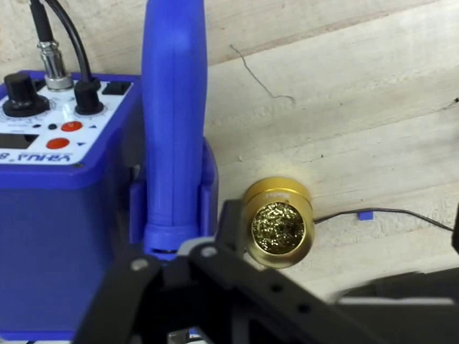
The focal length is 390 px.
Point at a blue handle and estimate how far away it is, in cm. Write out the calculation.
Location: (174, 42)
Endpoints: (144, 114), (203, 114)
Apparent size = 203 - 144 = 59 px
True size: about 2.9 cm
Depth = focal length * true size / apparent size = 390 * 2.9 / 59 = 19.2 cm
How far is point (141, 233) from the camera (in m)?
0.241
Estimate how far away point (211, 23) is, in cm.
29.1
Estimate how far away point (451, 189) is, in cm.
39.1
